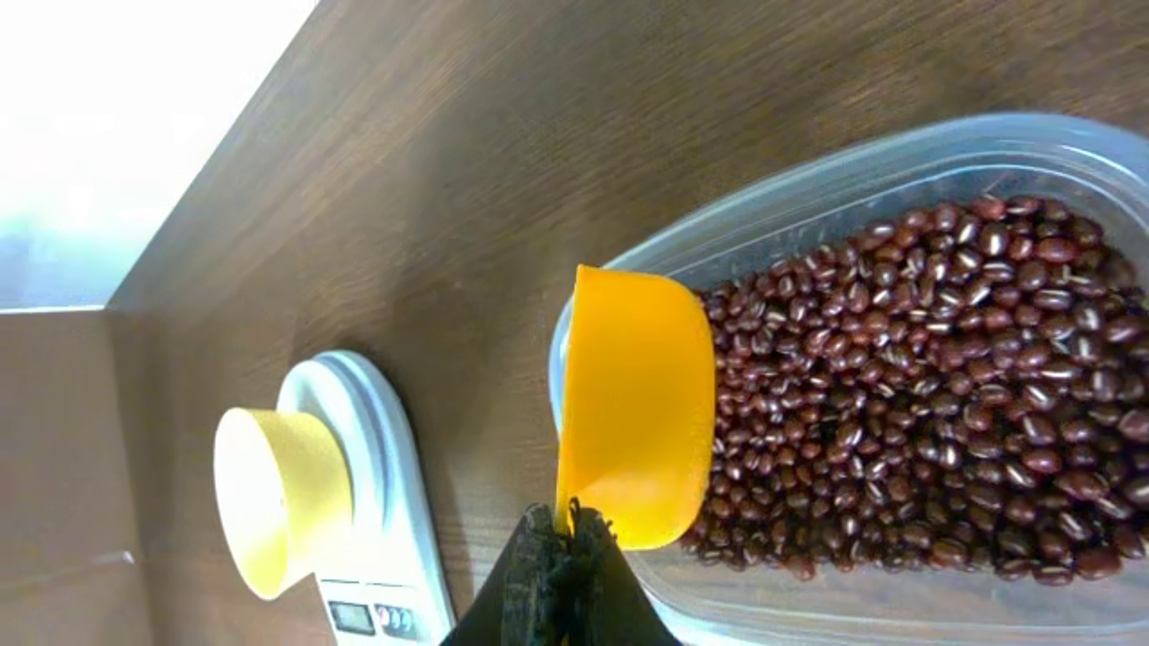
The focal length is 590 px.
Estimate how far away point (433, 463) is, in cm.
37.3
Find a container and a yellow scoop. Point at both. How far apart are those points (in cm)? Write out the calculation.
Container: pixel (1063, 158), depth ≈ 10.8 cm
Yellow scoop: pixel (636, 440), depth ≈ 11.1 cm
Offset across the image ≈ 9.6 cm
Depth offset = 11.1 - 10.8 = 0.3 cm
Total distance = √(offset across the image² + depth offset²) = √(9.6² + 0.3²) = 9.6 cm
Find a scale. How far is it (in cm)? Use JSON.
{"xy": [381, 580], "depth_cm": 38.3}
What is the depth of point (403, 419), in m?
0.38
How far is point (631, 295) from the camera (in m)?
0.12
